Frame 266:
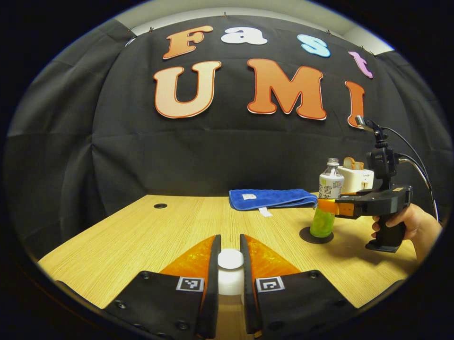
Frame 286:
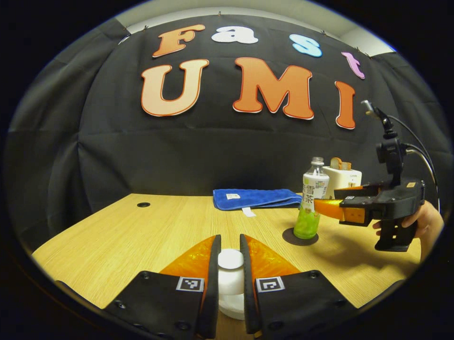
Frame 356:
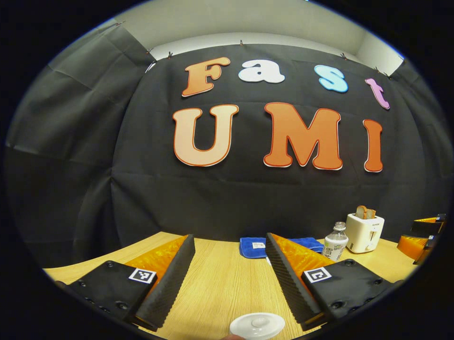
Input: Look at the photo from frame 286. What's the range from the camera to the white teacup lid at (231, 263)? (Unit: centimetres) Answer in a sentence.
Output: Looking through the camera, the white teacup lid at (231, 263) is about 9.7 cm away.
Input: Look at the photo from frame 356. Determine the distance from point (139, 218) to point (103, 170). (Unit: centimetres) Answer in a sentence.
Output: Taking depth into account, point (139, 218) and point (103, 170) are 35.6 cm apart.
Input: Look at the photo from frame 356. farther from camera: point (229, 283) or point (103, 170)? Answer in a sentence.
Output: Given point (229, 283) and point (103, 170), the farther one from the lens is point (103, 170).
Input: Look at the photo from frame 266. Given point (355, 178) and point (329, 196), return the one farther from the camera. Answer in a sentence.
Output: Of point (355, 178) and point (329, 196), the one farther from the camera is point (355, 178).
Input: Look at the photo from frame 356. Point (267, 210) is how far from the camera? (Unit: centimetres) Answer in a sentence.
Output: Point (267, 210) lies at roughly 62.7 cm from the camera.
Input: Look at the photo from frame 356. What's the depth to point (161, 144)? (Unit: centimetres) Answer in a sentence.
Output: The depth of point (161, 144) is 71.3 cm.
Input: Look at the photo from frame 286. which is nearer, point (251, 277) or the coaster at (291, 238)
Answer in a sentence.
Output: Looking at point (251, 277) and the coaster at (291, 238), the camera sits closer to point (251, 277).
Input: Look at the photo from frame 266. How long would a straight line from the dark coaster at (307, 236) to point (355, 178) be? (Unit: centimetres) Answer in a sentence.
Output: The dark coaster at (307, 236) and point (355, 178) sit about 34.1 cm from each other.
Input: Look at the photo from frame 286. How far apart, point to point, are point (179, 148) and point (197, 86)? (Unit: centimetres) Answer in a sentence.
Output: Measured point to point, point (179, 148) and point (197, 86) are 32.6 cm apart.
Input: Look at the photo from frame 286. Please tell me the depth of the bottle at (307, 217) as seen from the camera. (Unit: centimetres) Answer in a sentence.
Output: The bottle at (307, 217) lies at roughly 30.8 cm from the camera.
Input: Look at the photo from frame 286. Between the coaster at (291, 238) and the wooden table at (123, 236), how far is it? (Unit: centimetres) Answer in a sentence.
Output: The wooden table at (123, 236) and the coaster at (291, 238) sit about 44.1 cm from each other.
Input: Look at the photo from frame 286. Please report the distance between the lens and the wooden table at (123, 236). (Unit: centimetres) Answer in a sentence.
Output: The photo places the wooden table at (123, 236) at a depth of 29.6 cm.
